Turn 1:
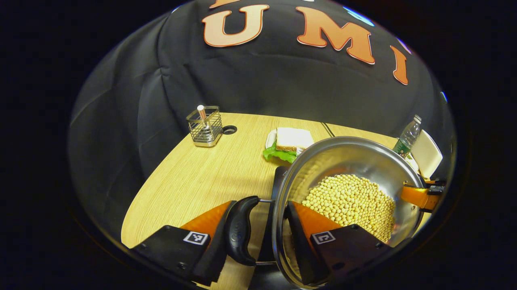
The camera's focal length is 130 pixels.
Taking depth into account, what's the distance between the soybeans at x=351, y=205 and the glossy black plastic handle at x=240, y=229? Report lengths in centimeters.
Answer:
around 17.1 centimetres
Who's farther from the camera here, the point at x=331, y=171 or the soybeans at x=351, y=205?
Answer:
the point at x=331, y=171
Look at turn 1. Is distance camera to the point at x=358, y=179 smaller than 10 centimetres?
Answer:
no
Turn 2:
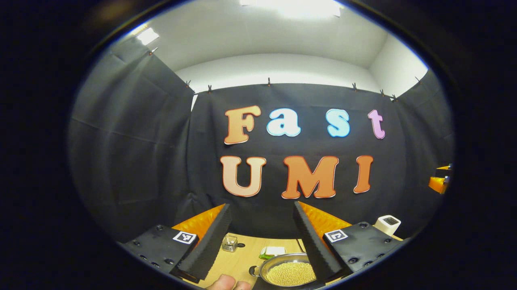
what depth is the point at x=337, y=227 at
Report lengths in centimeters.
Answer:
around 6.3 centimetres
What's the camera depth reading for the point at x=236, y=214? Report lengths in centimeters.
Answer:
around 75.4 centimetres
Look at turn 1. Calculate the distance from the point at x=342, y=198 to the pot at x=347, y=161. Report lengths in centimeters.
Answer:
around 7.8 centimetres
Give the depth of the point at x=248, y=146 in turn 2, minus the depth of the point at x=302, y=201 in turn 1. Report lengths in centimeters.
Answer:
63.8 centimetres
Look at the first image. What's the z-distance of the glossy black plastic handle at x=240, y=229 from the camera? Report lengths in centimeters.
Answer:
around 8.1 centimetres
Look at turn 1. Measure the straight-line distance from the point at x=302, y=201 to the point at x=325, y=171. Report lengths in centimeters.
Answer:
around 7.2 centimetres
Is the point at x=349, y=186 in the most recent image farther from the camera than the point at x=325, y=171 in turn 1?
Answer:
yes
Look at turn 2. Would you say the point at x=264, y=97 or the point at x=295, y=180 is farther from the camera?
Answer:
the point at x=264, y=97
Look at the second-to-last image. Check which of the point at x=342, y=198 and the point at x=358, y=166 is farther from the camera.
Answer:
the point at x=358, y=166
